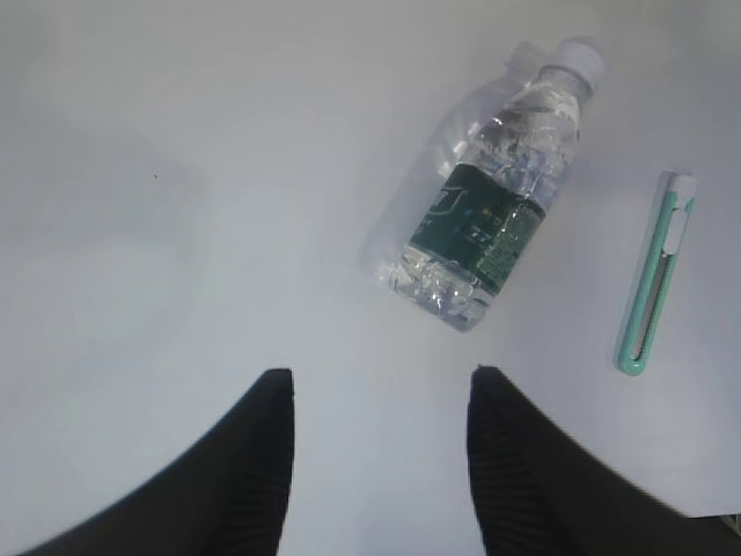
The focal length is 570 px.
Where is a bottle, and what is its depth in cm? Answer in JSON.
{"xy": [464, 249], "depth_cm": 30.9}
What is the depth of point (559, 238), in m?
0.366
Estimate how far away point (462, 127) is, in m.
0.370
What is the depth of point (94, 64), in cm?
37.6
